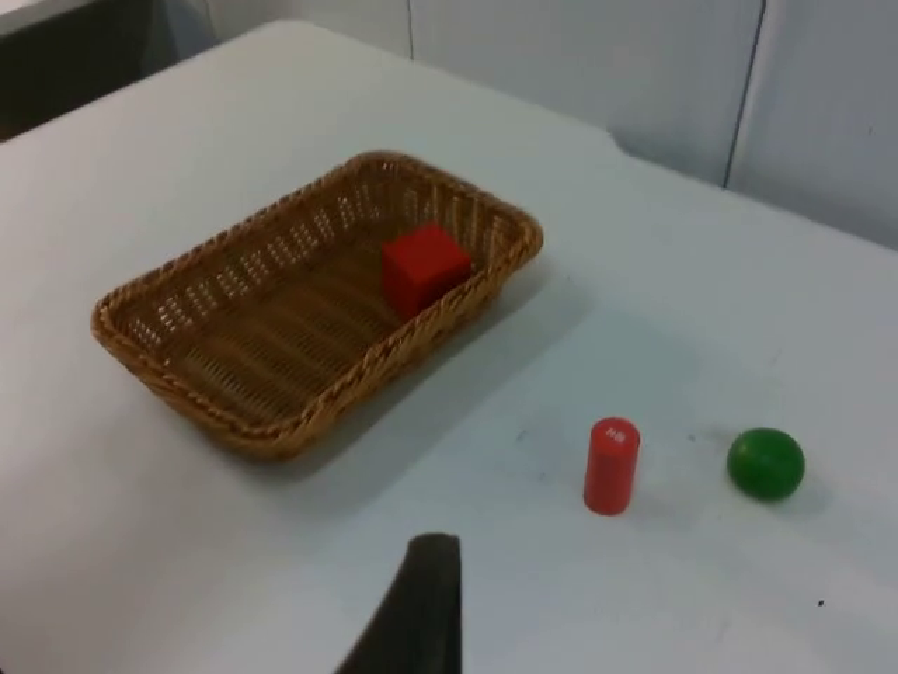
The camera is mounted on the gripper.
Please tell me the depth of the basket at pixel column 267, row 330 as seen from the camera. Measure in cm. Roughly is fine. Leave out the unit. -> 64
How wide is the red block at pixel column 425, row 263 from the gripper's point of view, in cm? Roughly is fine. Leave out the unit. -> 7
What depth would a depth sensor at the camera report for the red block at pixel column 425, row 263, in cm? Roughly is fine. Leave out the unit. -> 61
